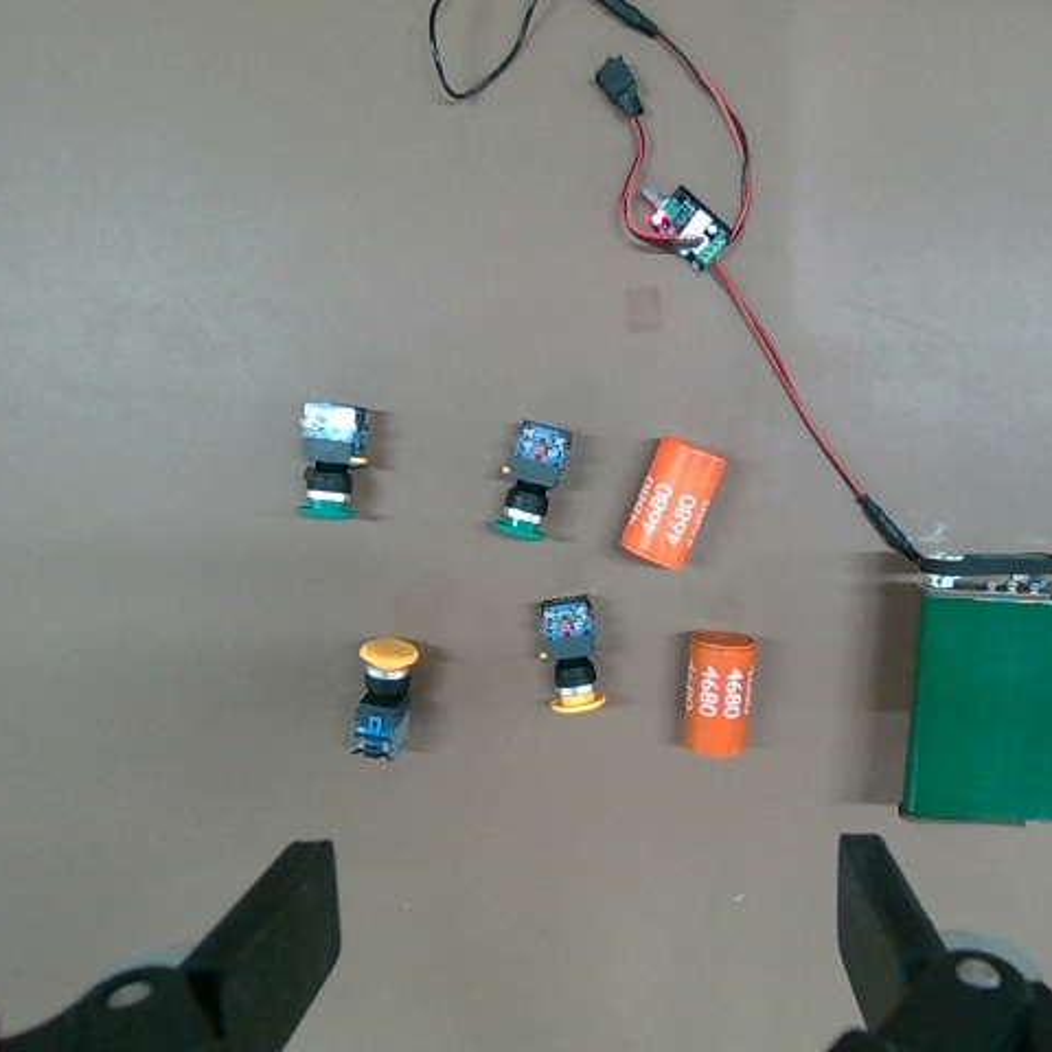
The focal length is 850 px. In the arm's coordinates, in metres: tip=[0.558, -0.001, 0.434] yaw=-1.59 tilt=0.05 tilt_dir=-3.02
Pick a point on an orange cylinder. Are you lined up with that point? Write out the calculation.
Orange cylinder: at (680, 483)
Spot straight below the gripper: (627, 541)
Offset right in the image ≈ 0.035 m
Offset up in the image ≈ 0.040 m
Image right, in the arm's axes = (cos(yaw), sin(yaw)) = (cos(-1.59), sin(-1.59)) = (-0.019, -1.000)
Image up, in the arm's axes = (-sin(yaw), cos(yaw)) = (1.000, -0.019)
Move = offset right * image right + offset up * image up = 0.035 * (-0.019, -1.000) + 0.040 * (1.000, -0.019) = (0.039, -0.036) m
Goal = tip + move = (0.558, -0.001) + (0.039, -0.036) = (0.597, -0.037) m
Length of the move = sqrt(0.039^2 + (-0.036)^2) = 0.053 m
Lined up (within 0.02 m)? 0.053 >= 0.02, so no
